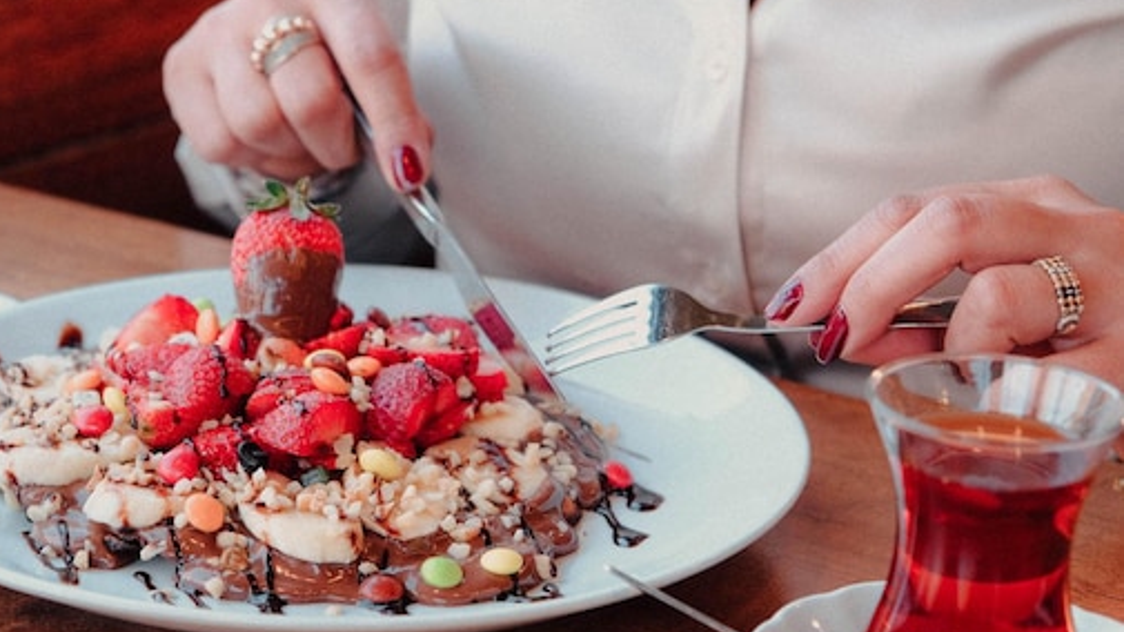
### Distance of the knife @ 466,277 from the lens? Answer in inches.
32.3

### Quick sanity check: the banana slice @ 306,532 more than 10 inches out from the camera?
yes

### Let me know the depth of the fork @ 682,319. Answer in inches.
28.8

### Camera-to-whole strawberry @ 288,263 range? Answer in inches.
30.5

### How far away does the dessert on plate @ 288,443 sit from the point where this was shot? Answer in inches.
27.7

